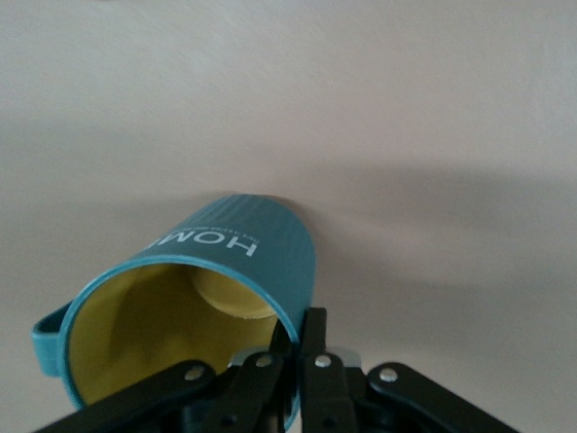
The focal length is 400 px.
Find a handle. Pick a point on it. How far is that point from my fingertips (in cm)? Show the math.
Where the fingertips would meet: at (305, 332), depth ≈ 16.4 cm
Handle: at (46, 329), depth ≈ 15.0 cm
Ahead = object depth − fingertip depth = 15.0 − 16.4 = -1.4 cm
Right of the fingertips ≈ -9.8 cm
Down from the fingertips ≈ -0.6 cm
Total distance = √(ahead² + right² + down²) = √((-1.4)² + (-9.8)² + (-0.6)²) = 9.9 cm
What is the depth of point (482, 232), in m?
0.234
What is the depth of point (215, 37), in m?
0.213
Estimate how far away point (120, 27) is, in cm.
21.2
